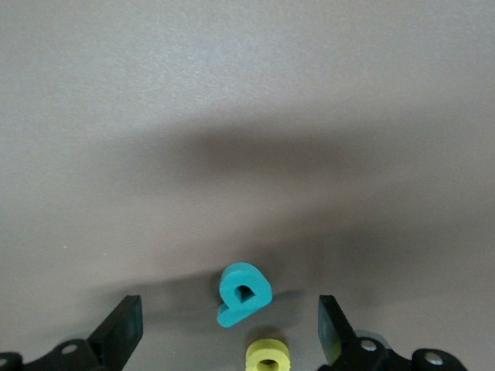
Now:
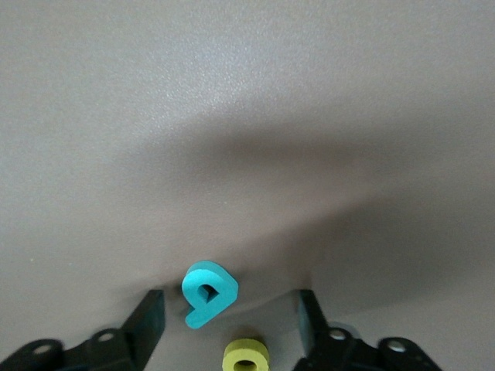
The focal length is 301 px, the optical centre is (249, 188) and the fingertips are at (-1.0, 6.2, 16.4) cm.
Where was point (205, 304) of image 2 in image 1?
[240, 304]
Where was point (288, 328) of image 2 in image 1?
[308, 330]
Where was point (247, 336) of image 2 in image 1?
[271, 336]
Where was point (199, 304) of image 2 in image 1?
[234, 303]
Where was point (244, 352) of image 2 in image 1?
[268, 351]
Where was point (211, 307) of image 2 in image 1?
[245, 307]
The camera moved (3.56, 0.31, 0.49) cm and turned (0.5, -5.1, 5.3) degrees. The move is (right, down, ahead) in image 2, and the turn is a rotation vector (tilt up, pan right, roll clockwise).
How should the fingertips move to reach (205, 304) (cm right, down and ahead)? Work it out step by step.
In image 1: (240, 304)
Lens distortion: small
Without the rotation = (240, 304) rotated by (-0.5, 5.1, -5.3) degrees = (278, 306)
Disparity in x = 278 − 205 = 73 px
Pixels from centre = 278 − 249 = 29 px
Depth = (focal length × move right − pixels from centre × move ahead) ÷ disparity = (301 × 3.56 − 29 × 0.49) ÷ 73 = (1071.56 − 14.21) ÷ 73 = 1057.35 ÷ 73 = 14.5 cm
Right of the camera = (x − centre x) × depth ÷ focal length = (205 − 249) × 14.5 ÷ 301 = -2.1 cm
Down from the camera = (y − centre y) × depth ÷ focal length = (304 − 188) × 14.5 ÷ 301 = 5.6 cm
From the fingertips = (right, down, depth) − fingertips = (-2.1, 5.6, 14.5) − (-1.0, 6.2, 16.4) = (-1.1, -0.6, -1.9) cm
Is that point where the fingertips would close? yes
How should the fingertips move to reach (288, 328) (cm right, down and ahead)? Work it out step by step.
In image 1: (308, 330)
Lens distortion: small
Without the rotation = (308, 330) rotated by (-0.5, 5.1, -5.3) degrees = (350, 329)
Disparity in x = 350 − 288 = 62 px
Pixels from centre = 350 − 249 = 101 px
Depth = (focal length × move right − pixels from centre × move ahead) ÷ disparity = (301 × 3.56 − 101 × 0.49) ÷ 62 = (1071.56 − 49.49) ÷ 62 = 1022.07 ÷ 62 = 16.5 cm
Right of the camera = (x − centre x) × depth ÷ focal length = (288 − 249) × 16.5 ÷ 301 = 2.1 cm
Down from the camera = (y − centre y) × depth ÷ focal length = (328 − 188) × 16.5 ÷ 301 = 7.7 cm
From the fingertips = (right, down, depth) − fingertips = (2.1, 7.7, 16.5) − (-1.0, 6.2, 16.4) = (3.1, 1.5, 0.1) cm
Is that point where the fingertips would close? maybe
